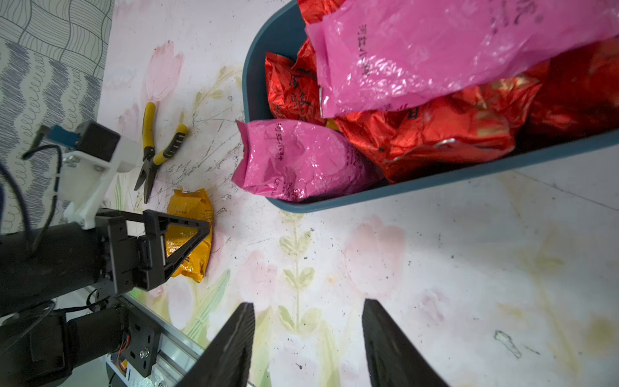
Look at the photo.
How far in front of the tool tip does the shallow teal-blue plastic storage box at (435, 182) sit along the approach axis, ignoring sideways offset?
About 0.051 m.
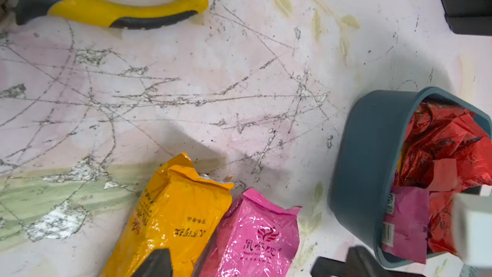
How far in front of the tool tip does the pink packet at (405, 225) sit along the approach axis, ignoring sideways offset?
About 0.102 m.
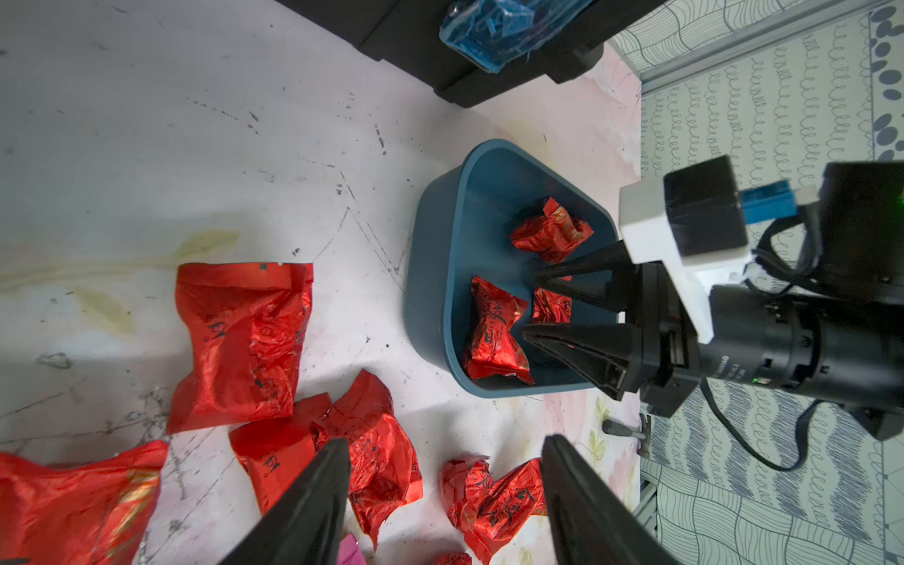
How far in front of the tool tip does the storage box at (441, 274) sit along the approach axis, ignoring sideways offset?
About 0.110 m.
